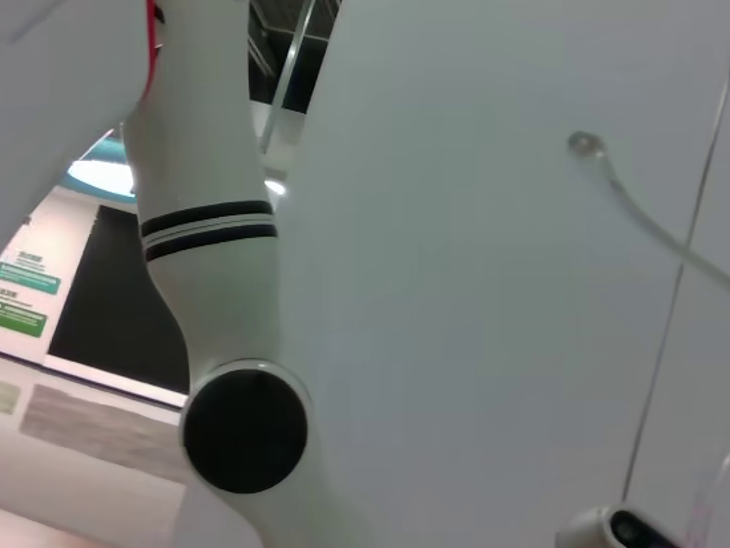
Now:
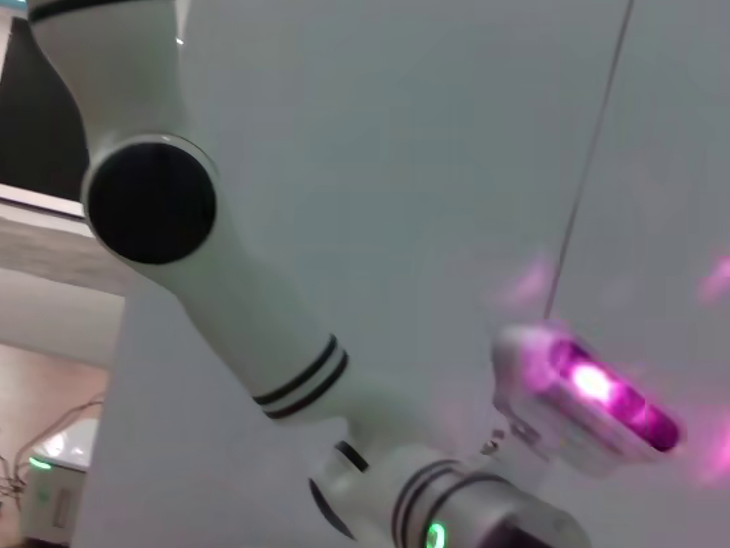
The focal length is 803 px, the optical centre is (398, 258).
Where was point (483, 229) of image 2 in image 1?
[548, 447]
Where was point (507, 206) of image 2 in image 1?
[573, 425]
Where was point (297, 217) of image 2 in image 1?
[361, 424]
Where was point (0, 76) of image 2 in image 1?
[82, 258]
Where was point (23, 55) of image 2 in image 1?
[105, 238]
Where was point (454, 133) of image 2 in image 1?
[519, 349]
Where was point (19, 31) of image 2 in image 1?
[104, 217]
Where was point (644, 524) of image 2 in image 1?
out of view
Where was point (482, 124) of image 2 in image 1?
[547, 341]
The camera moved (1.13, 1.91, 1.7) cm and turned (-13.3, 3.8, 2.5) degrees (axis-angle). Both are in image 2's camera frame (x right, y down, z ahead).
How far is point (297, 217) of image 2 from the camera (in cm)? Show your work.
Match in image 1: (361, 424)
Lens distortion: small
With the camera's turn undone = (361, 424) rotated by (13.3, -3.8, -2.5) degrees = (312, 238)
Parallax in y = 238 - 217 = 21 px
Pixels from centre = 238 - 258 = -20 px
Depth = (focal length * move down - pixels from centre * move ahead) / parallax = (803 * 1.91 - (-20) * 1.7) / 21 = (1533.73 - (-34)) / 21 = 1567.73 / 21 = 74.7 cm
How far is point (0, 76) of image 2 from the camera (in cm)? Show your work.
Match in image 1: (82, 258)
Lens distortion: small
With the camera's turn undone = (82, 258) rotated by (13.3, -3.8, -2.5) degrees = (5, 81)
Parallax in x = 5 - 0 = 5 px, too small to triangulate
Depth: about 552.7 cm
